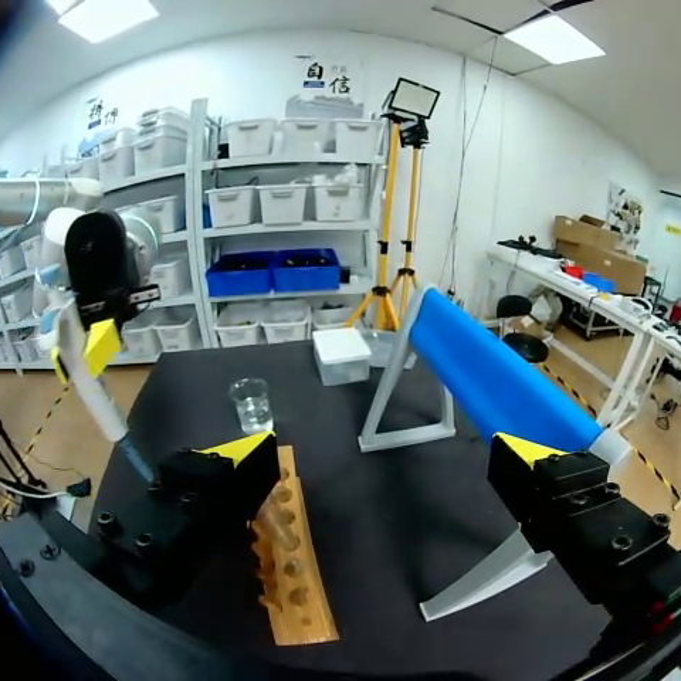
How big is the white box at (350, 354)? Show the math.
True size ≈ 11.2 cm
Opposite edges: (315, 360), (370, 352)
Apparent size = √((370 - 315)² + (360 - 352)²) = 56 px
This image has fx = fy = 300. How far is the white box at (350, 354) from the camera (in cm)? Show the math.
Depth = focal length × true size / apparent size = 300 × 11.2 / 56 = 60.0 cm
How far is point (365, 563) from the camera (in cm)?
27.8
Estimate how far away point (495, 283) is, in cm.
280.3
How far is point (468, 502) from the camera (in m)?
0.364
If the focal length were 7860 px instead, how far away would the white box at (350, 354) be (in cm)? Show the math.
Depth = focal length × true size / apparent size = 7860 × 11.2 / 56 = 1572.0 cm
